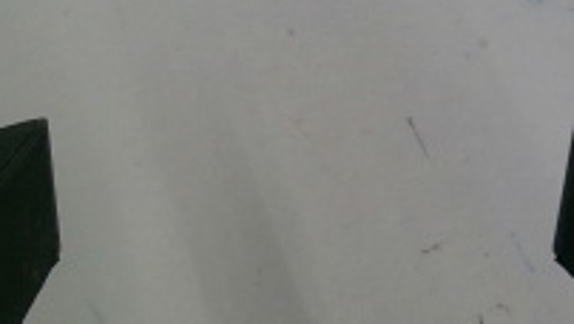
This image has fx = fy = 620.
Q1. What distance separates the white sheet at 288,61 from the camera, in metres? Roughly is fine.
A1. 0.23

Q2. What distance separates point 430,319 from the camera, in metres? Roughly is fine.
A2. 0.21

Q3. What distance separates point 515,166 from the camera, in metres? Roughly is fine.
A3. 0.22

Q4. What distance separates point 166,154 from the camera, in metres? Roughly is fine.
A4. 0.21

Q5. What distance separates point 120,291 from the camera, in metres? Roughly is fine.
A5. 0.20

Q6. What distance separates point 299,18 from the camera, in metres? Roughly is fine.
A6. 0.23

